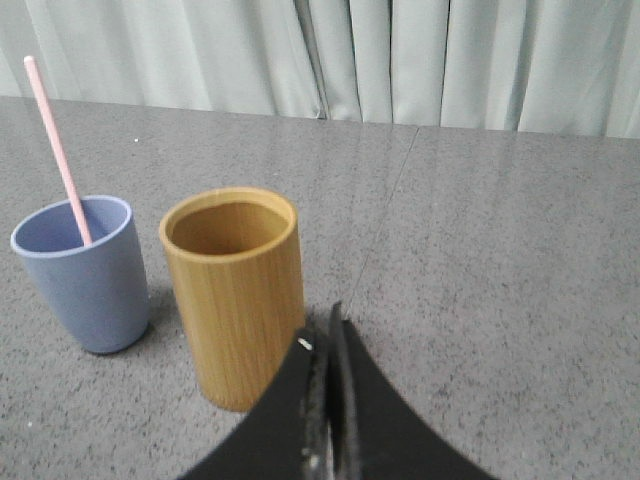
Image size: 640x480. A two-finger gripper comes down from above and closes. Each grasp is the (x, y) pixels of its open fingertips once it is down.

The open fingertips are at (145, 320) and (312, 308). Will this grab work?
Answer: No

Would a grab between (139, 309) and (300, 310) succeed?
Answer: No

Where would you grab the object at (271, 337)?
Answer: [[162, 272], [306, 247]]

